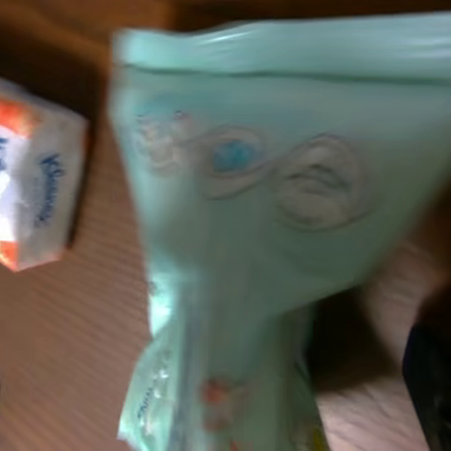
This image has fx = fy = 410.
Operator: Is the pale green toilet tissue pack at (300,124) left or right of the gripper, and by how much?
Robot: Right: 1 inch
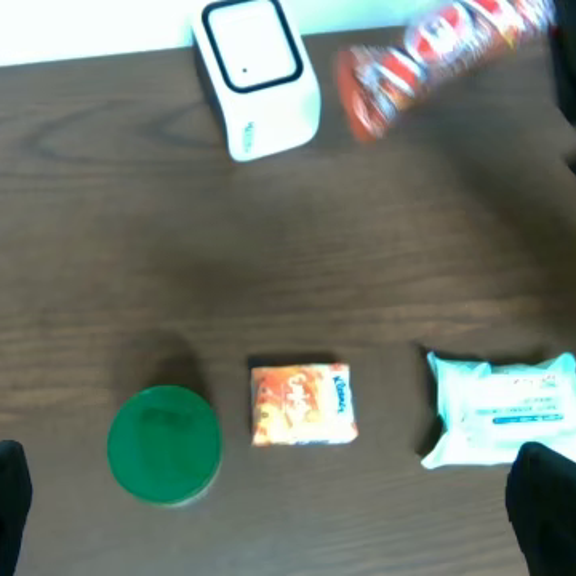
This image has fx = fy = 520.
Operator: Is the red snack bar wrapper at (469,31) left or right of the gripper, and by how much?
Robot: Right: 4 inches
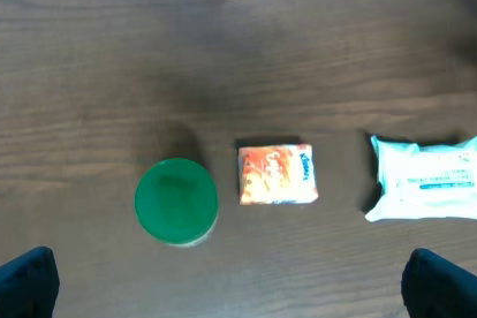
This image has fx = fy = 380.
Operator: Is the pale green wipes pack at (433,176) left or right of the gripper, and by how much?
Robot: Right: 8 inches
